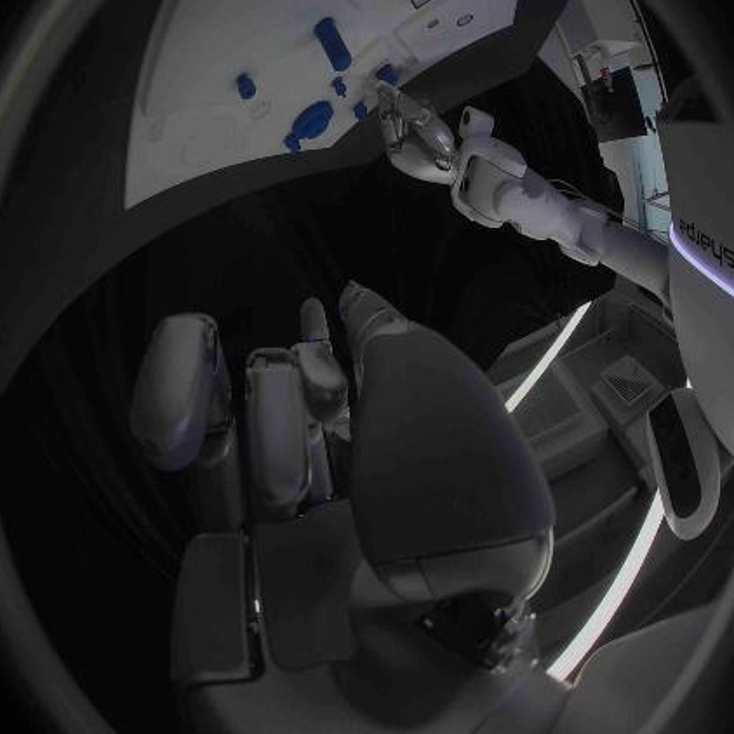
**Question:** Report the depth value at pixel column 366, row 124.
A) 174.3 centimetres
B) 82.6 centimetres
C) 39.1 centimetres
**Answer:** C

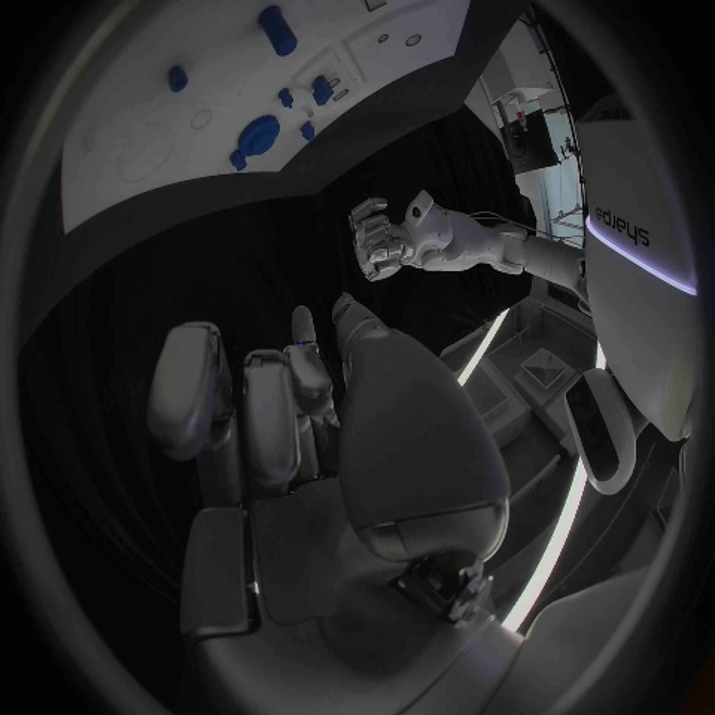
**Question:** Report the depth value at pixel column 246, row 172.
A) 42.2 centimetres
B) 26.6 centimetres
**Answer:** B

